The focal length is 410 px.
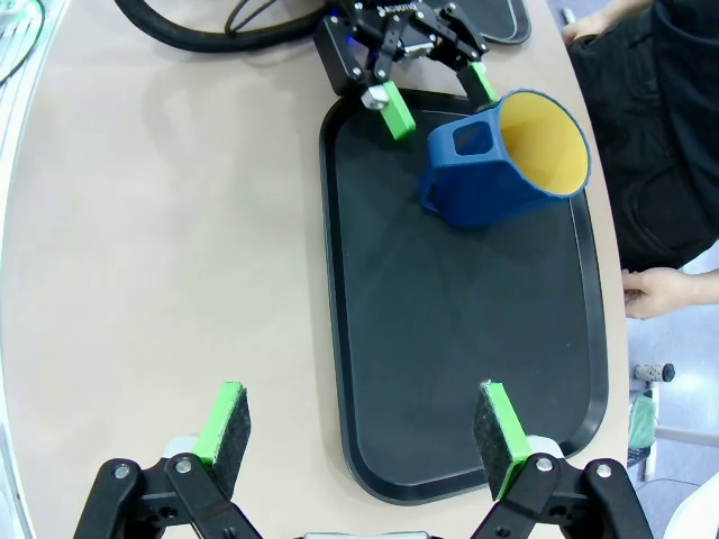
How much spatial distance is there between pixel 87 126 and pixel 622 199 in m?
0.588

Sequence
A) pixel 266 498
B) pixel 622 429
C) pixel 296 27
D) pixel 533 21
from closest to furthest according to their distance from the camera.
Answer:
pixel 266 498, pixel 296 27, pixel 622 429, pixel 533 21

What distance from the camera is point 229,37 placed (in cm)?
30.8

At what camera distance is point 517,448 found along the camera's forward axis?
0.097 m

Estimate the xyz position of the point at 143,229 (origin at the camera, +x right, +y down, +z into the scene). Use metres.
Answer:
(-0.167, -0.037, 0.277)

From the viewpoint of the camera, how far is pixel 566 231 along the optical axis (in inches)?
14.44

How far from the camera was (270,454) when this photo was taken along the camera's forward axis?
0.276 metres

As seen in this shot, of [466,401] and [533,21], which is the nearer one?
[466,401]

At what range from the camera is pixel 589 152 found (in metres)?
0.237

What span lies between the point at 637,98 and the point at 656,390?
5.023ft

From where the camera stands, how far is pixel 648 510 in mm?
1373

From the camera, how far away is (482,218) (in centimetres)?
30.8

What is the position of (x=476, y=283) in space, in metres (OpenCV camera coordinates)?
(0.096, 0.005, 0.333)

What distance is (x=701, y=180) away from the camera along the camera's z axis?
33.2 centimetres

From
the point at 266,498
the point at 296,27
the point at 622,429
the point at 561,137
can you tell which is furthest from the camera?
the point at 622,429

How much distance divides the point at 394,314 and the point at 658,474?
6.580ft

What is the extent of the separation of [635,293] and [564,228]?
0.663 ft

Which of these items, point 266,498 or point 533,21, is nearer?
point 266,498

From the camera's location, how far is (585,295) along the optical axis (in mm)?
362

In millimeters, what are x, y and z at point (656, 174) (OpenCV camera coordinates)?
(352, -124, 384)

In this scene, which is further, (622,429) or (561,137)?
(622,429)

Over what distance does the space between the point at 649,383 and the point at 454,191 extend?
169.4cm

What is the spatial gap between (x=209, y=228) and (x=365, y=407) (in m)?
0.179
